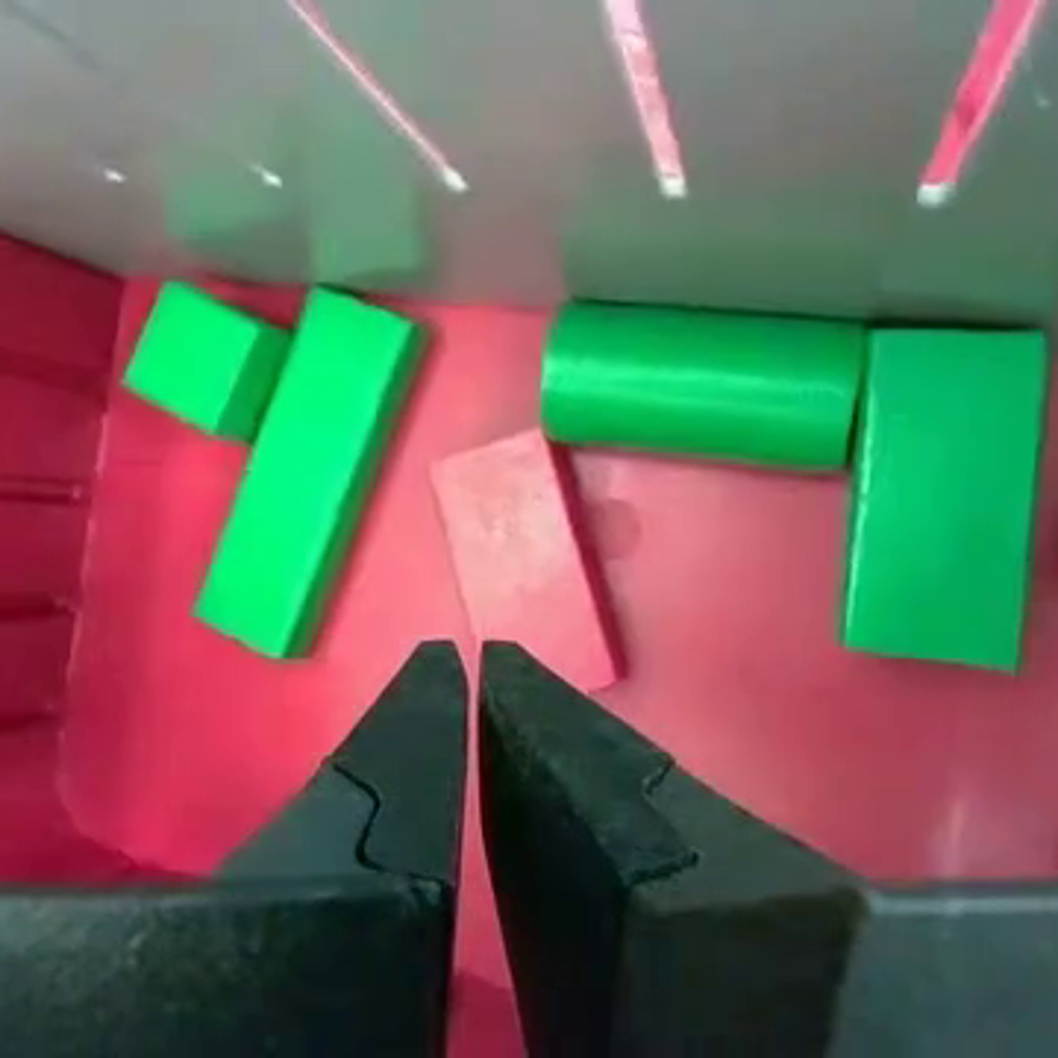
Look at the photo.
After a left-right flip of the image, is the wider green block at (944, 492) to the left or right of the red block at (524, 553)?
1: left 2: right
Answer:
1
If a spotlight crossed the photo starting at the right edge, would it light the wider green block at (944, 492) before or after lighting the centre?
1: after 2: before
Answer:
2
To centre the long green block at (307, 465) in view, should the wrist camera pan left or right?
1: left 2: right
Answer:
1
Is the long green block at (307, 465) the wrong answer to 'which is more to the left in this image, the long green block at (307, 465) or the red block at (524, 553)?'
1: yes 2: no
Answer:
2
